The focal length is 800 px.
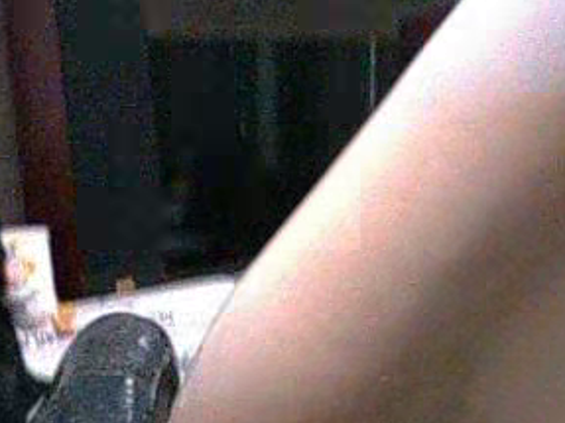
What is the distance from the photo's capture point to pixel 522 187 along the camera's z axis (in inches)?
2.33

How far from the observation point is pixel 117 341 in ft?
0.272

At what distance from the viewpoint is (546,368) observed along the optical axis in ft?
0.206

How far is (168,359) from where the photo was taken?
85 millimetres

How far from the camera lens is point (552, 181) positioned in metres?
0.059

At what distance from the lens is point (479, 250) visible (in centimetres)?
6.0

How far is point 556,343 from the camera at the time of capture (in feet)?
0.204

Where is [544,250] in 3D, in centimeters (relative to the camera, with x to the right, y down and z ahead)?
(1.8, 0.3, 6.0)

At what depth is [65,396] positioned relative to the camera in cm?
7.0

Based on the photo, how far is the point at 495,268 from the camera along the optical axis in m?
0.060

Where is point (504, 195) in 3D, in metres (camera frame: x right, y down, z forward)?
(0.016, -0.001, 0.060)
